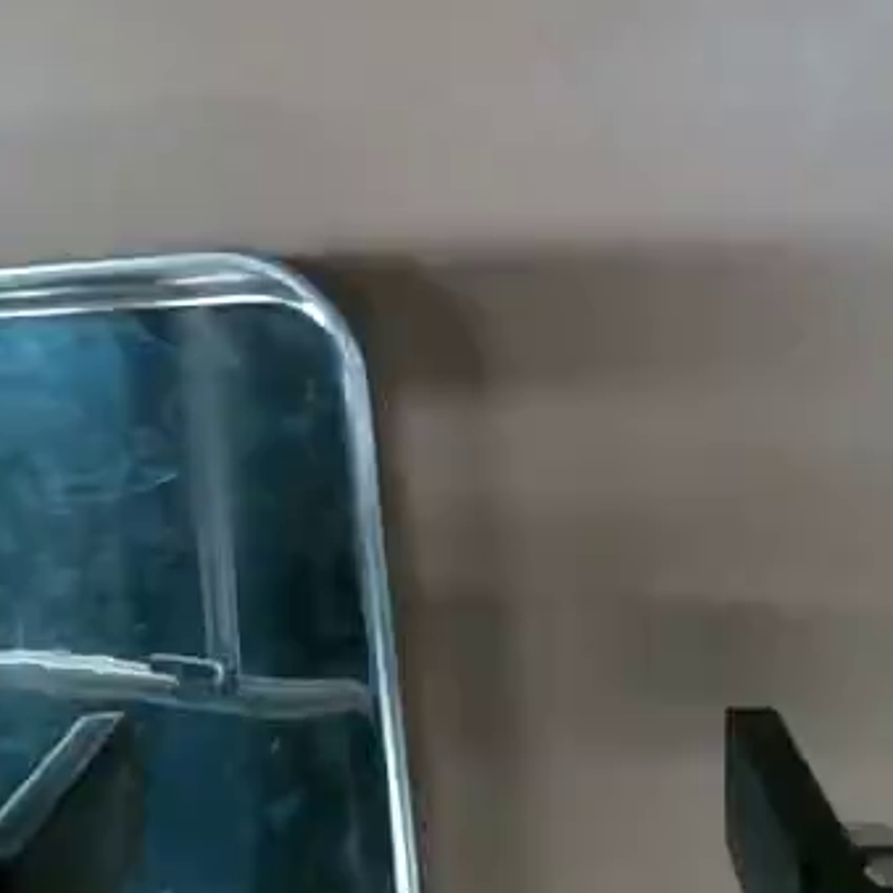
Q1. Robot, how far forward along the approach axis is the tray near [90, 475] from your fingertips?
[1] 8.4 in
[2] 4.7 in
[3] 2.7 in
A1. 3

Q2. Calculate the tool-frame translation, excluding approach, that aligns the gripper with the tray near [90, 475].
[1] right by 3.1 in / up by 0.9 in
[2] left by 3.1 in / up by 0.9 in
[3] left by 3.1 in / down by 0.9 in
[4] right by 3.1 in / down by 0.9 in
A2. 2

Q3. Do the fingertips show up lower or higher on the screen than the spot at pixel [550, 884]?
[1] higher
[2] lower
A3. 1

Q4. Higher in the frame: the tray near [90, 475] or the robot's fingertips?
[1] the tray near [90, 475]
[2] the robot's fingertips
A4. 1

